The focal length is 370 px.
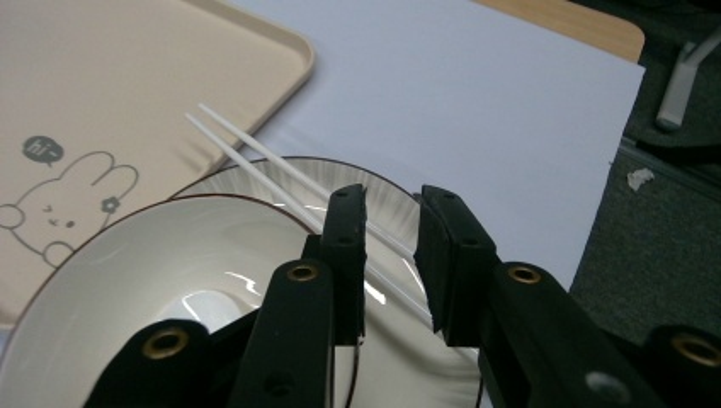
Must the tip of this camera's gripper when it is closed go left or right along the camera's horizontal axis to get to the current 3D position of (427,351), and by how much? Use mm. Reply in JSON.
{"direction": "right", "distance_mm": 24}

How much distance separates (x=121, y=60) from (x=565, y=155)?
1.128 feet

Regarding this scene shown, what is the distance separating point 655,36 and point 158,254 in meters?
1.78

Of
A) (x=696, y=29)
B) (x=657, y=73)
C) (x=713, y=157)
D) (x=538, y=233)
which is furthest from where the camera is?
(x=696, y=29)

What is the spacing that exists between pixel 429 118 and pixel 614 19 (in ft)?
0.80

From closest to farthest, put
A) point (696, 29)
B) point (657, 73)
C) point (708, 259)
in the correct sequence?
1. point (708, 259)
2. point (657, 73)
3. point (696, 29)

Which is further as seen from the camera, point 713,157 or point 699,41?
point 699,41

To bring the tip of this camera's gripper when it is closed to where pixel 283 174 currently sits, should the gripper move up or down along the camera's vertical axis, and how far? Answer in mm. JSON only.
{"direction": "up", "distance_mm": 24}

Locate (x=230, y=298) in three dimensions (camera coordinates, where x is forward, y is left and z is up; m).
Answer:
(0.175, 0.061, -0.045)

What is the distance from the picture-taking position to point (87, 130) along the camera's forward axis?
0.838ft

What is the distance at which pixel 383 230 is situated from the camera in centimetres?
20.9

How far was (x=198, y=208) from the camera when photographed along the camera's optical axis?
0.489 ft

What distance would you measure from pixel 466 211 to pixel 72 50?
35.0cm

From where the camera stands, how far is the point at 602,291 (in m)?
0.87

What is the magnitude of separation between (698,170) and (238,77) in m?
1.31

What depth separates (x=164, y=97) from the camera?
0.27 m

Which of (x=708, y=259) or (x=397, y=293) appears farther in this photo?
(x=708, y=259)

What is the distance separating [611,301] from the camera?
0.86m

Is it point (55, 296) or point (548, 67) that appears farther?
point (548, 67)

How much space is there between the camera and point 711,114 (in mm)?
1166

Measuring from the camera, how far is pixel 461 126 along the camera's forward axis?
0.882ft

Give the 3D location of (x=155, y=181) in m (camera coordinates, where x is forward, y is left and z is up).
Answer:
(0.236, 0.131, 0.015)

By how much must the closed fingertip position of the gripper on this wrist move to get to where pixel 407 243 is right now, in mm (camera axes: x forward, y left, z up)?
(91, -17, -15)

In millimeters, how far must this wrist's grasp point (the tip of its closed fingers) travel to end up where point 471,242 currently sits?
37

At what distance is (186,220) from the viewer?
0.15m

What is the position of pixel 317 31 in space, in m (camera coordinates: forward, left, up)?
(0.315, 0.036, 0.147)

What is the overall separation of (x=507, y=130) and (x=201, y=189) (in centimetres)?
21.1
